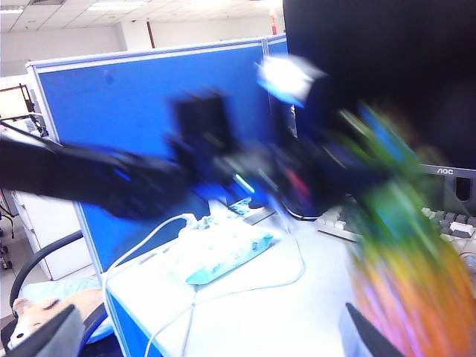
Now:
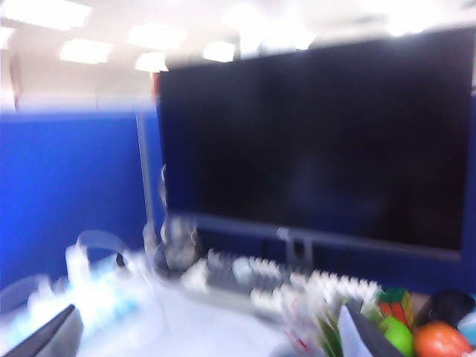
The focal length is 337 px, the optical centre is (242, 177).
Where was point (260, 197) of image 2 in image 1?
[415, 130]
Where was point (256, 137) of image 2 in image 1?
[412, 54]
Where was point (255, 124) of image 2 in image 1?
[410, 36]
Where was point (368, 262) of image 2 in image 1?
out of view
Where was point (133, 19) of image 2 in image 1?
out of view
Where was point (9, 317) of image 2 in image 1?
[165, 248]
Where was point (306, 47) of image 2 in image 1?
out of view
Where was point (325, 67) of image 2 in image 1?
out of view
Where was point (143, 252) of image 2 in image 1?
hidden
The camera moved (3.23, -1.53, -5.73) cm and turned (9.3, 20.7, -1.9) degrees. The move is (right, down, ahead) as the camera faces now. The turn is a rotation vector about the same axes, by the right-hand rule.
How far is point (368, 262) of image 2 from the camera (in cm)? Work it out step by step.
In image 1: out of view, so can't triangulate
Depth by eye ≈ 75.4 cm
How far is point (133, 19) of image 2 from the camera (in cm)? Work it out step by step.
In image 1: out of view, so can't triangulate
Depth by eye ≈ 292.0 cm
